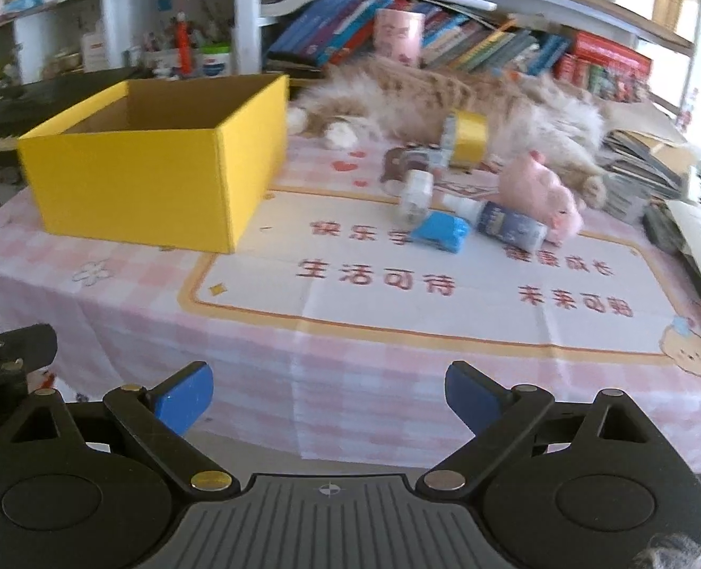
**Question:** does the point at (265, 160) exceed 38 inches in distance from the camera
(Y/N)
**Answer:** N

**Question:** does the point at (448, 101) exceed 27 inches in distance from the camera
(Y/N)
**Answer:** N

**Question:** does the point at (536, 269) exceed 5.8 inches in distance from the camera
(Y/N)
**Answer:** Y

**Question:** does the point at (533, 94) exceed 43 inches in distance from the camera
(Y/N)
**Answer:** N

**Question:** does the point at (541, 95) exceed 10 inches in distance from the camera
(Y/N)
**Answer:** Y

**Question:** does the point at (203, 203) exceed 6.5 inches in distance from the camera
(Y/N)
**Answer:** Y

